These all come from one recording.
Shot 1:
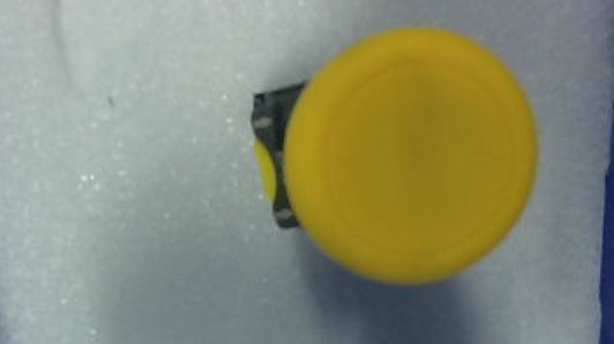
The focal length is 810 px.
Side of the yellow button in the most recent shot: right.
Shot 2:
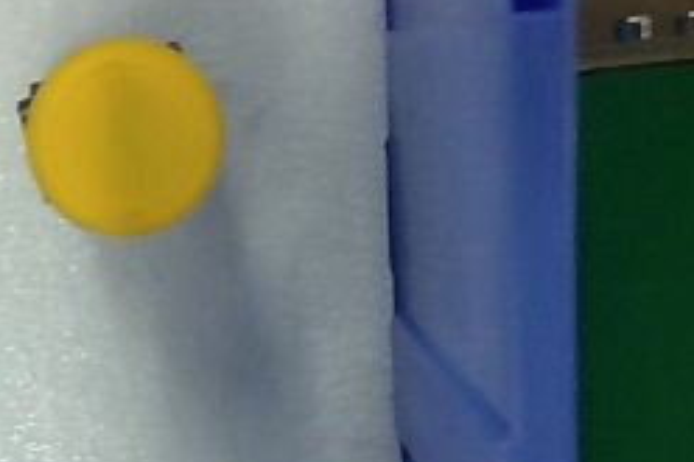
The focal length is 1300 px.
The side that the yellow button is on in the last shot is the left.
